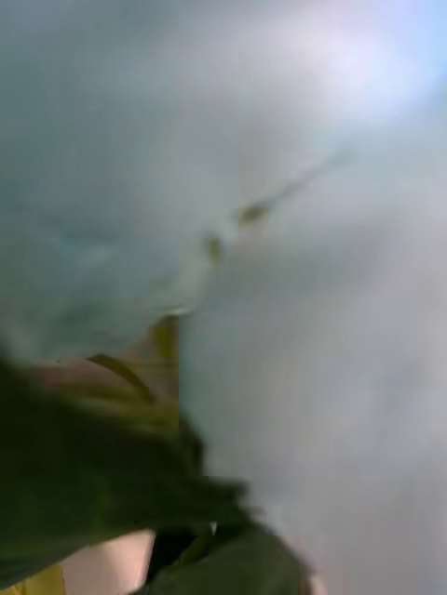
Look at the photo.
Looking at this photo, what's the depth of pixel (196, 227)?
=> ~8.5 cm
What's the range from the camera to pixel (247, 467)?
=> ~9.3 cm
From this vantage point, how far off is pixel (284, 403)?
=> ~9.0 cm
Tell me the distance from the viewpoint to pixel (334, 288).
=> ~8.5 cm
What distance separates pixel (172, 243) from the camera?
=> ~8.6 cm
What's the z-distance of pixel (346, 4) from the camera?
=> ~7.2 cm
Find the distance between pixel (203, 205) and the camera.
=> ~8.3 cm
